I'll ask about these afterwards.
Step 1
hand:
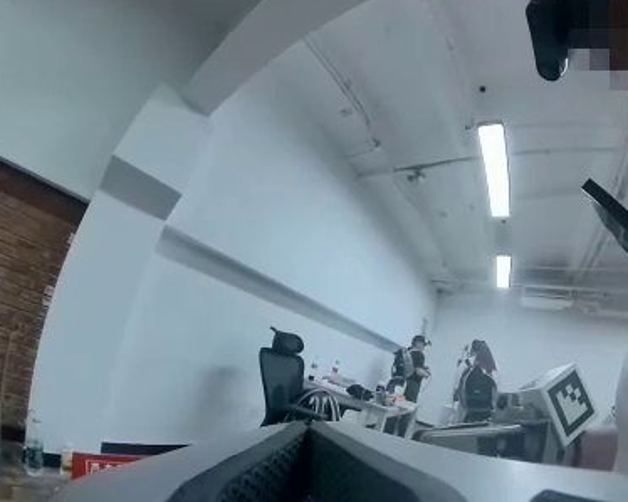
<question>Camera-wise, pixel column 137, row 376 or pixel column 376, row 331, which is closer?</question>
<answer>Pixel column 137, row 376.</answer>
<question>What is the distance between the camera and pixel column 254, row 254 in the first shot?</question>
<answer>6.1 ft.</answer>
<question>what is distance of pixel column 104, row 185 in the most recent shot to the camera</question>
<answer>3.6 ft.</answer>
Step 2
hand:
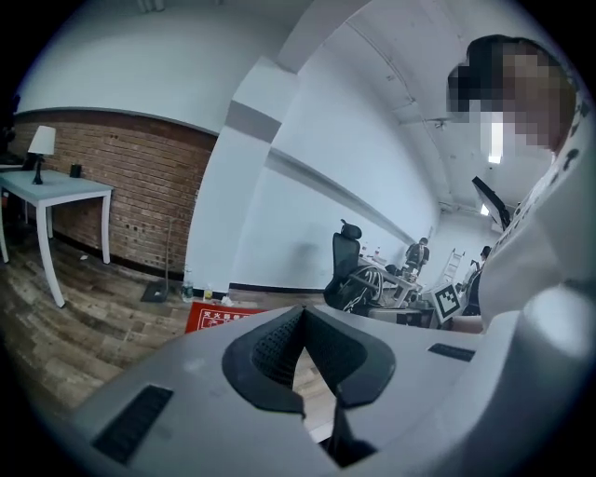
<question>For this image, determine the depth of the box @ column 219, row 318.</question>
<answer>1.5 ft.</answer>
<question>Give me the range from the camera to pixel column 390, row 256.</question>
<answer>9.2 ft.</answer>
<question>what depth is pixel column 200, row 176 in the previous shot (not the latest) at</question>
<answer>5.1 ft.</answer>
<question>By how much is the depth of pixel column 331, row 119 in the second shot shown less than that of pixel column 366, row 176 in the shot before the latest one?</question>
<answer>5.8 ft.</answer>
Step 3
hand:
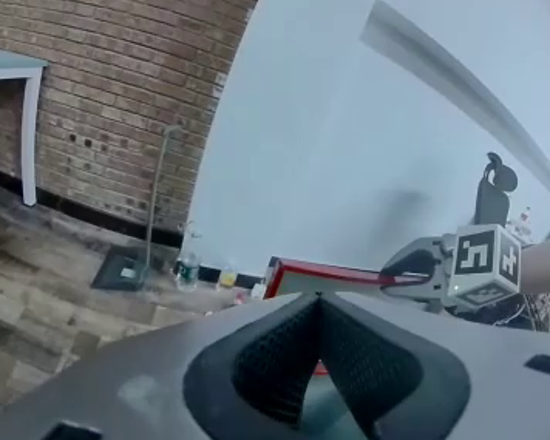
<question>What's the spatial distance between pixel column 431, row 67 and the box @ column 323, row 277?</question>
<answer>4.3 ft.</answer>
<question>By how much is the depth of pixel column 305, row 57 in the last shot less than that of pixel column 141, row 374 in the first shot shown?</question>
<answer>1.7 ft.</answer>
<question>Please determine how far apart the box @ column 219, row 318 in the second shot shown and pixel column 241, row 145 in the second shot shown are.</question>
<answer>3.8 ft.</answer>
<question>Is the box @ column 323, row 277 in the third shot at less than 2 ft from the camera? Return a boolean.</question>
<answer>True</answer>
